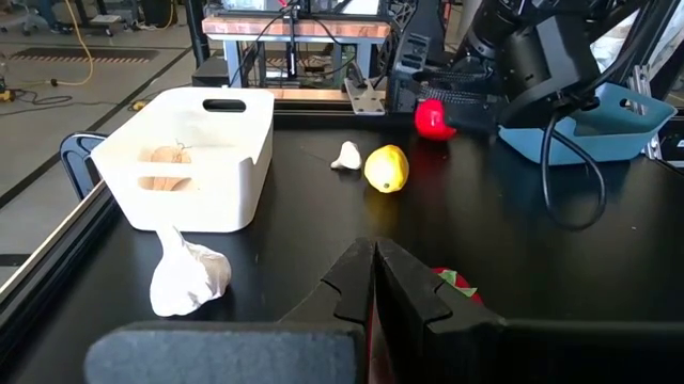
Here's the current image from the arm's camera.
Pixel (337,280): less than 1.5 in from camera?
No

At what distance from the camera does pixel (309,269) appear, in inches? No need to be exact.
I'd estimate 12 in.

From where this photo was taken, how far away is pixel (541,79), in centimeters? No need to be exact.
Somewhere near 25 cm.

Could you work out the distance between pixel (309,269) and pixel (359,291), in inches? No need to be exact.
The distance is about 10 in.

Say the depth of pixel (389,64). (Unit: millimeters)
Estimated at 529 mm.

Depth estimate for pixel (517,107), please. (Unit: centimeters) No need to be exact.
Close to 27 cm.

